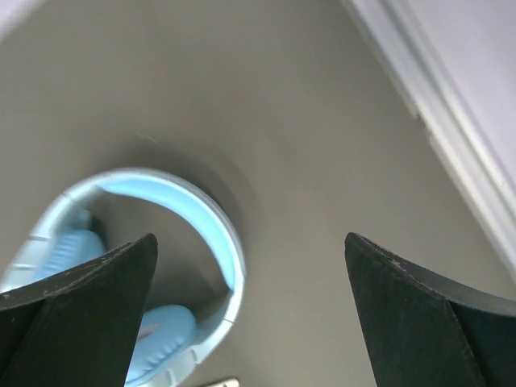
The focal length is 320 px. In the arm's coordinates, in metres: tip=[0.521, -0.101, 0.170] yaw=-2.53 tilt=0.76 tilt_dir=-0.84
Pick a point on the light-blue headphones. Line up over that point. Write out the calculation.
Light-blue headphones: pixel (172, 343)
Going straight down, the gripper lands at: (269, 199)
Error right in the picture ≈ -0.070 m
Error up in the picture ≈ -0.105 m
Picture right, in the arm's axes = (cos(yaw), sin(yaw)) = (cos(-2.53), sin(-2.53)) = (-0.819, -0.574)
Picture up, in the arm's axes = (-sin(yaw), cos(yaw)) = (0.574, -0.819)
Move = error right × picture right + error up × picture up = -0.070 × (-0.819, -0.574) + (-0.105) × (0.574, -0.819) = (-0.003, 0.126) m
New position = tip + move = (0.521, -0.101) + (-0.003, 0.126) = (0.518, 0.025) m
Distance to move = √((-0.003)² + 0.126²) = 0.126 m
Lined up before the move (within 0.02 m)? 0.126 ≥ 0.02, so no
